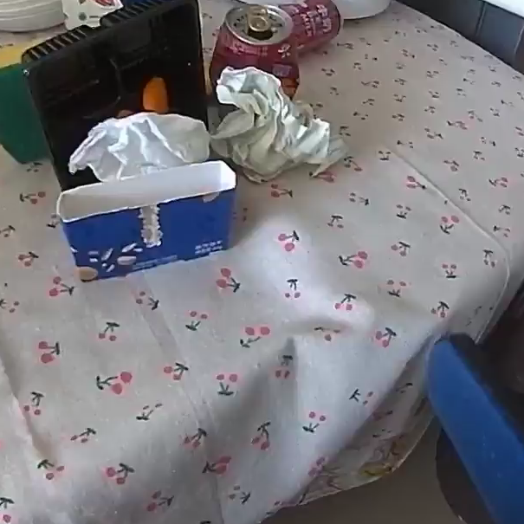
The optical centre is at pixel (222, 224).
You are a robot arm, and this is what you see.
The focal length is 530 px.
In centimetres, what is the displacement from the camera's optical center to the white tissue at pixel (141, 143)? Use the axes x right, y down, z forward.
-3.2, -2.4, 27.3
